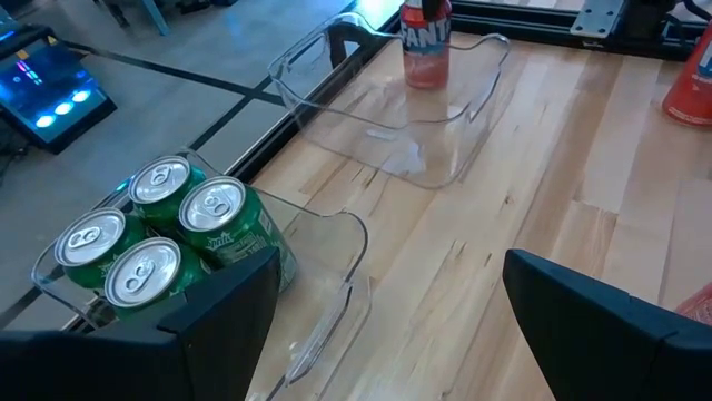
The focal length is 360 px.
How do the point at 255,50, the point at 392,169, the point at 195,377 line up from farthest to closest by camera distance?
1. the point at 255,50
2. the point at 392,169
3. the point at 195,377

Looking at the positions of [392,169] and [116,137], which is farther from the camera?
[116,137]

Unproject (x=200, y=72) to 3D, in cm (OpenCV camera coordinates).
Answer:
(-110.5, -90.9, 249.0)

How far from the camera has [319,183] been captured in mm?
454

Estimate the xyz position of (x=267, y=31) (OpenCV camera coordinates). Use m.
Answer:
(-0.699, -1.304, 2.719)

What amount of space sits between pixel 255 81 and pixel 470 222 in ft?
7.27

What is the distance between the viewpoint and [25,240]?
68.81 inches

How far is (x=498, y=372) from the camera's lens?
0.29 m

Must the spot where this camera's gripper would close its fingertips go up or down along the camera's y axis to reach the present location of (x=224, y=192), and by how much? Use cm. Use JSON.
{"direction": "up", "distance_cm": 2.8}

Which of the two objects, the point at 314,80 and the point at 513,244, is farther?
the point at 314,80

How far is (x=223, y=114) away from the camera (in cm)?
212.9

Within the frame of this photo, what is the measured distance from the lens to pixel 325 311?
34.8 cm

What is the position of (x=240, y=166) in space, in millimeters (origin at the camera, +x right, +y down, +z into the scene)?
(-156, -49, 473)

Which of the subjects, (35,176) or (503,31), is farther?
(35,176)

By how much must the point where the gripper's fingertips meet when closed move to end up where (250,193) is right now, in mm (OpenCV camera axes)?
(-99, -28, 185)

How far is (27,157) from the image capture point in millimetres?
2195

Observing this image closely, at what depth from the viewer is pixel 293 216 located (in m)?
0.43

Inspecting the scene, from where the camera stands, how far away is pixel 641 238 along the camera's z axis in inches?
13.42

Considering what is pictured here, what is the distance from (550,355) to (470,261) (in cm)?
27.9

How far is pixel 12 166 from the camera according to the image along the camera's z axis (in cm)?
216.2

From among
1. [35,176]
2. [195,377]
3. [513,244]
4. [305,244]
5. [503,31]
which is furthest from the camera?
[35,176]

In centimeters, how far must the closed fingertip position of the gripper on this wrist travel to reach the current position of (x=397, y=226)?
28.7

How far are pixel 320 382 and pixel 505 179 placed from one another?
11.35 inches

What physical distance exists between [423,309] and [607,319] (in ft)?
0.91

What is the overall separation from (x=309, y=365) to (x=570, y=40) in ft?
1.90

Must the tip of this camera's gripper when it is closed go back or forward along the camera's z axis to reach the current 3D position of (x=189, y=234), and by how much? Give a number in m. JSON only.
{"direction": "forward", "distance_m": 0.162}

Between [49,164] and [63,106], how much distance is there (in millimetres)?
370
